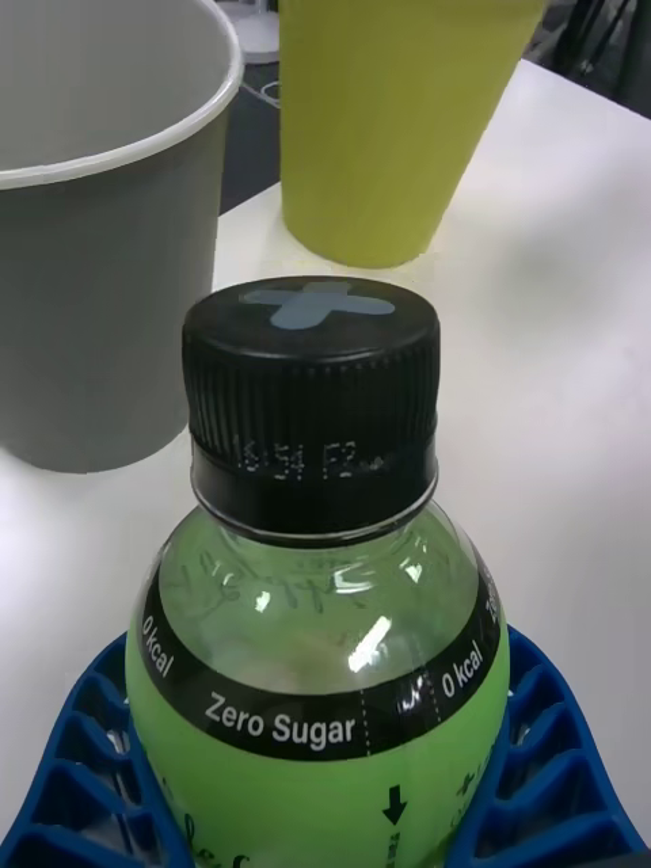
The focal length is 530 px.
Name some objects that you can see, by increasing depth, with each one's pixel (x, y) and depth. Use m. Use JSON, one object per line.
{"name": "gray cup", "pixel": [113, 113], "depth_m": 0.320}
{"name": "yellow cup", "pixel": [387, 105], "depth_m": 0.373}

